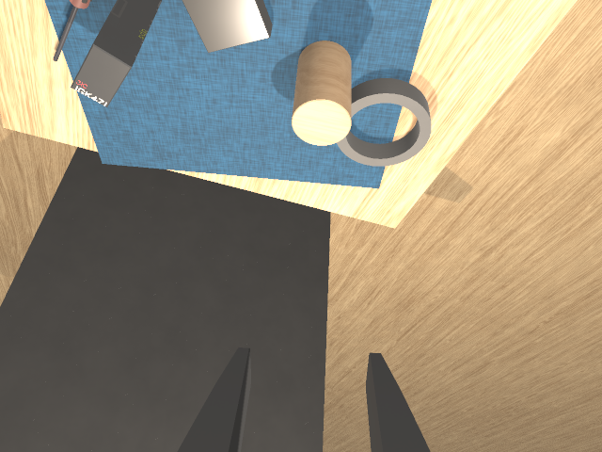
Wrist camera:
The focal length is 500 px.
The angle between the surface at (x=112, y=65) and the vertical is 90 degrees.
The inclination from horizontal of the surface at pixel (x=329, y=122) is 0 degrees.
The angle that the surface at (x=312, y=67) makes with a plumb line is 0 degrees.
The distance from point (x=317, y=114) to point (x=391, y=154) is 151 millimeters.
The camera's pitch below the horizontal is 38 degrees.
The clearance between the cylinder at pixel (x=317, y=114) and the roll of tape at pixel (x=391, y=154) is 13 millimeters.
